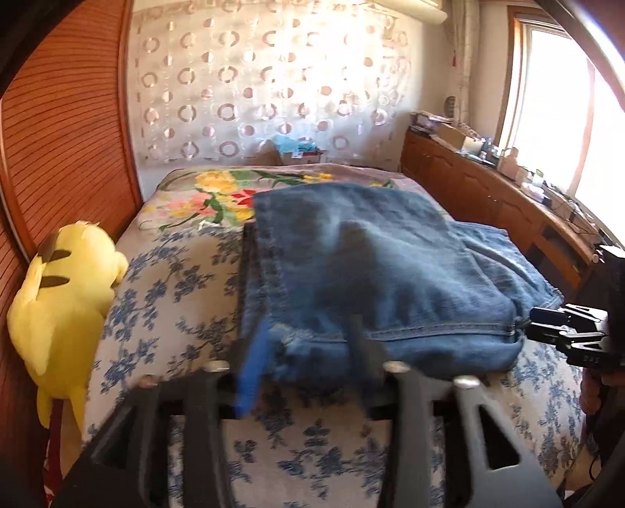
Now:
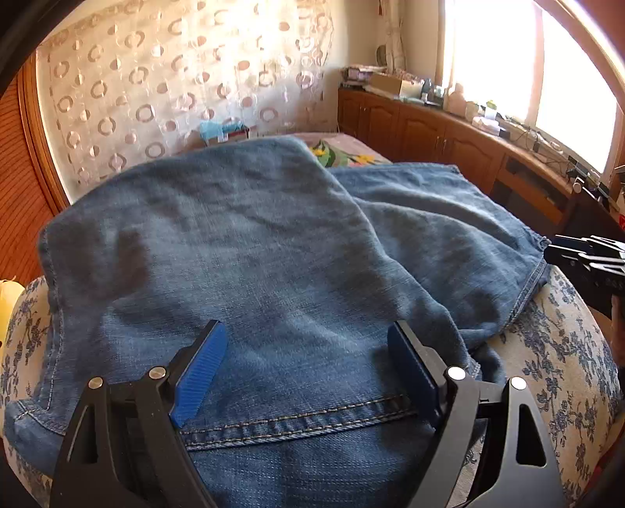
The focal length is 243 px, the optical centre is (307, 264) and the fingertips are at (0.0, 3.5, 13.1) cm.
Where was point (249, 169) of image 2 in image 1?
[409, 207]
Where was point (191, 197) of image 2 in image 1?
[382, 214]
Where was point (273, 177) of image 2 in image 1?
[422, 216]
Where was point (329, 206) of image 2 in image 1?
[449, 239]
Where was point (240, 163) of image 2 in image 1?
[405, 203]
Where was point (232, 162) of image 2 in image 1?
[401, 201]
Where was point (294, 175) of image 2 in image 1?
[431, 217]
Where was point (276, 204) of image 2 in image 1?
[425, 231]
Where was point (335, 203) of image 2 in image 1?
[452, 239]
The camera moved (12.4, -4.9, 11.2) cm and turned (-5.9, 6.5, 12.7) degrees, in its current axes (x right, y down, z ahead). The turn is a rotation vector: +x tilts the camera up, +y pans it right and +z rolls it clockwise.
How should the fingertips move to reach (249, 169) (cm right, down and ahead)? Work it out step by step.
In image 1: (409, 207)
Lens distortion: too large to triangulate
Estimated depth: about 16.6 cm
Right of the camera: about -4.3 cm
Down from the camera: about -7.1 cm
From the fingertips = (right, down, depth) - fingertips = (-4.3, -7.1, 16.6) - (0.0, 3.5, 13.1) = (-4.3, -10.6, 3.5) cm
Would closing now pinch that exact spot? no
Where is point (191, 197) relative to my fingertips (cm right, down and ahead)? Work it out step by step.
In image 1: (382, 214)
Lens distortion: too large to triangulate
Estimated depth: about 14.9 cm
Right of the camera: about -7.9 cm
Down from the camera: about -4.6 cm
From the fingertips = (right, down, depth) - fingertips = (-7.9, -4.6, 14.9) - (0.0, 3.5, 13.1) = (-7.9, -8.1, 1.8) cm
Would closing now pinch that exact spot? no
